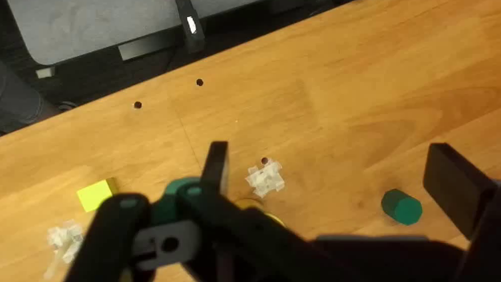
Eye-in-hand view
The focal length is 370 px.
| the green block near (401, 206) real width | 0.036 metres |
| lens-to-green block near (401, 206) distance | 0.479 metres |
